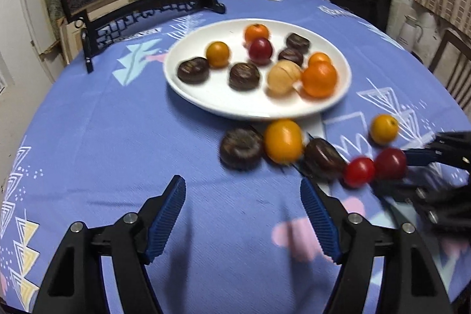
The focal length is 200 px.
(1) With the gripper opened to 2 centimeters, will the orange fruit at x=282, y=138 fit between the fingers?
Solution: no
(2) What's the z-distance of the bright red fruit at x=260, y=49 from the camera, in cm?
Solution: About 25.6 centimeters.
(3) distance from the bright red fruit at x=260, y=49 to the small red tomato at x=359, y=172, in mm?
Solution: About 196 millimeters.
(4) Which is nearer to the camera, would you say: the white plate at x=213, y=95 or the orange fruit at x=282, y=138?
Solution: Should be the orange fruit.
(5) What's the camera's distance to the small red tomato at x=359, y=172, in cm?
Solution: 14.7 centimeters, roughly.
